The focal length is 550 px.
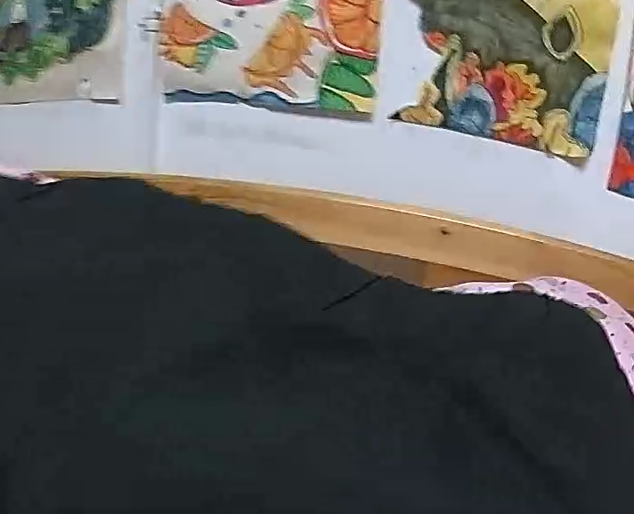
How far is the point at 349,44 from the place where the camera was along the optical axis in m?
0.59

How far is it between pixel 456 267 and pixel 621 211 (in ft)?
0.72

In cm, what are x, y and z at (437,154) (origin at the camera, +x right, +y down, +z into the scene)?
(13.4, -12.0, 60.6)

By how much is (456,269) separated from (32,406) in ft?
1.61

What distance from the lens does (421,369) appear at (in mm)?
167

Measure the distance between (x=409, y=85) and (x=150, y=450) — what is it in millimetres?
543

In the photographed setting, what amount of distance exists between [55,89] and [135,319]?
0.63 metres

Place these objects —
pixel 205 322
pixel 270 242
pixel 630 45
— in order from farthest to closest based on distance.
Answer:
pixel 630 45, pixel 270 242, pixel 205 322

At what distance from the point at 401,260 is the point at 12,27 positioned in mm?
620

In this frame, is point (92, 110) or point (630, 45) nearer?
point (630, 45)

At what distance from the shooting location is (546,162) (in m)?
0.58

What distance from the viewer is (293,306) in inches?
7.34

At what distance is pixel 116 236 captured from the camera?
21.0 centimetres

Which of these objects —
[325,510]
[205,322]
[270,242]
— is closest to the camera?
[325,510]

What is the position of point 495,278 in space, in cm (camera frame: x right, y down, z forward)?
(18.9, 1.7, 56.3)

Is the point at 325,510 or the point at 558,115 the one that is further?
the point at 558,115

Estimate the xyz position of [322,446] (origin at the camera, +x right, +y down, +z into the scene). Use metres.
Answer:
(0.002, 0.048, 0.133)

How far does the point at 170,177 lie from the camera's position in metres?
0.62

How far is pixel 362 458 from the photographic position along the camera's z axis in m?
0.13

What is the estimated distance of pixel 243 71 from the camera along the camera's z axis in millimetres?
619

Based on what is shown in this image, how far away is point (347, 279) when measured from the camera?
0.20m

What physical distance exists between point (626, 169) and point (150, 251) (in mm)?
558

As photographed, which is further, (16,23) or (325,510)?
(16,23)
